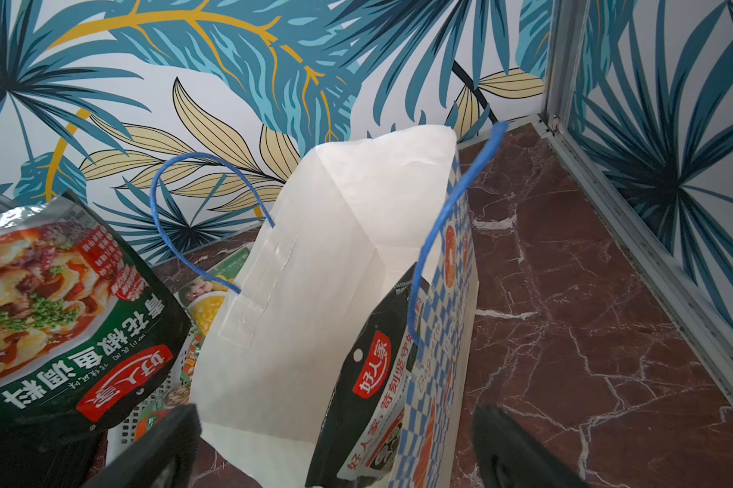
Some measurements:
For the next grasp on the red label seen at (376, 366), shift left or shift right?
right
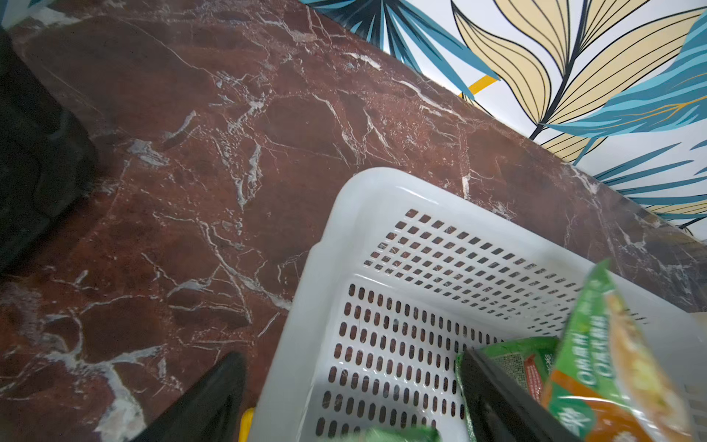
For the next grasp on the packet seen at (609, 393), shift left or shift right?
right
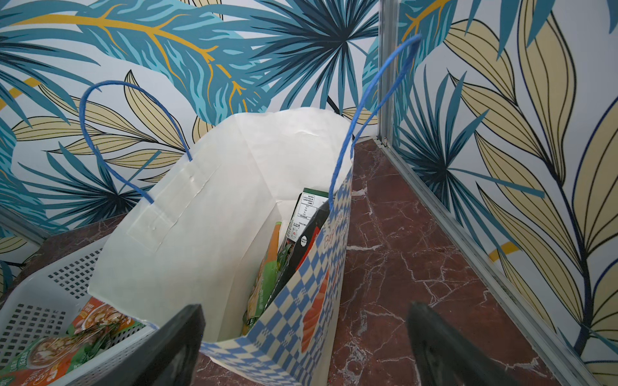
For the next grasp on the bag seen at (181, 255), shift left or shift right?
left
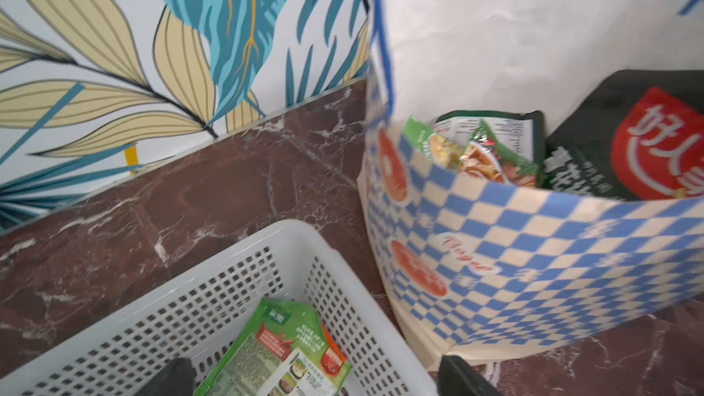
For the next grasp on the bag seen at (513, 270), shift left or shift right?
right
